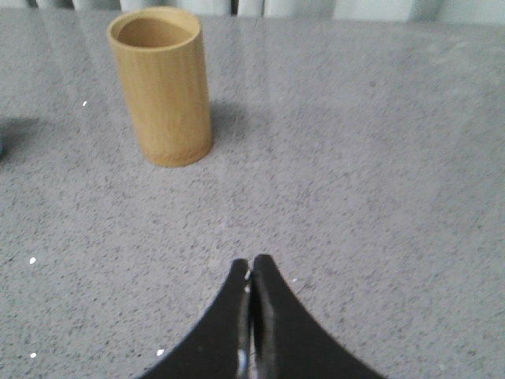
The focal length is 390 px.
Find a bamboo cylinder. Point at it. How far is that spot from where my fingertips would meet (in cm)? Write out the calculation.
Where the fingertips would meet: at (260, 287), depth ≈ 11.7 cm
Bamboo cylinder: at (169, 50), depth ≈ 31.0 cm
Forward = object depth - fingertip depth = 31.0 - 11.7 = 19.3 cm
Right of the fingertips ≈ -6.7 cm
Down from the fingertips ≈ -13.4 cm
Total distance = √(forward² + right² + down²) = √(19.3² + (-6.7)² + (-13.4)²) = 24.4 cm
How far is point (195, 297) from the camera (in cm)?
30.1
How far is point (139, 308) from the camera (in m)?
0.295
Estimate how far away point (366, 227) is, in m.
0.348
